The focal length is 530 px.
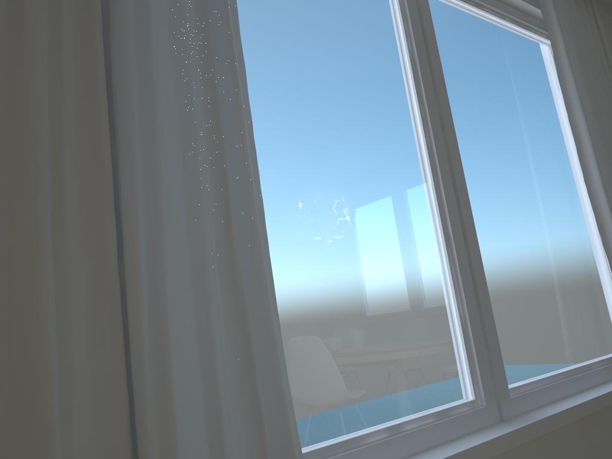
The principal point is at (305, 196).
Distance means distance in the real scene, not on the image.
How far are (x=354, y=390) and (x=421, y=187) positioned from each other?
802 mm

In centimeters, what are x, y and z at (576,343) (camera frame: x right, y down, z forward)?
(121, 66, 237)

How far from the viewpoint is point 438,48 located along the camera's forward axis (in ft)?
7.66

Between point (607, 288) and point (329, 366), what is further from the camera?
point (607, 288)

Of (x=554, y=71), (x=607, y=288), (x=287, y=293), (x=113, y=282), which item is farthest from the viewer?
(x=554, y=71)

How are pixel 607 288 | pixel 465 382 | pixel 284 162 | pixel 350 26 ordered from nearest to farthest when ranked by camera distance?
1. pixel 284 162
2. pixel 465 382
3. pixel 350 26
4. pixel 607 288

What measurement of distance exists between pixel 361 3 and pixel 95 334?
1.61m

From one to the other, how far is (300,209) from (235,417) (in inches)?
26.7

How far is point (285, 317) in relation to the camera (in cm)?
148

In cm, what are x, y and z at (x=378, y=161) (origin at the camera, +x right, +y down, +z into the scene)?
(26, -13, 189)

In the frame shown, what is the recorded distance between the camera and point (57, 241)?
1.01m

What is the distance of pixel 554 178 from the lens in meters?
2.67

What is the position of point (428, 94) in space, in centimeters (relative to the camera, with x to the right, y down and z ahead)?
(49, -41, 214)

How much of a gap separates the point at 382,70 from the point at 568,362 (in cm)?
149

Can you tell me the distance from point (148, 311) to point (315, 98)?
99 centimetres

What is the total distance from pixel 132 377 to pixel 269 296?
0.40 metres

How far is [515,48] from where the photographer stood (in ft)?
9.17

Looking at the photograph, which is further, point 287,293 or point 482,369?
point 482,369

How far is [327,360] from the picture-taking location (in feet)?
5.01

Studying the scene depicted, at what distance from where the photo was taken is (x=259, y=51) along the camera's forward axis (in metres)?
1.69

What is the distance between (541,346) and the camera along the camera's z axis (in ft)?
7.21

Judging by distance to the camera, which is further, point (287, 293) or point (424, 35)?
point (424, 35)

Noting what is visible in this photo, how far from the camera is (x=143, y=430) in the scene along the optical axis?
0.97m
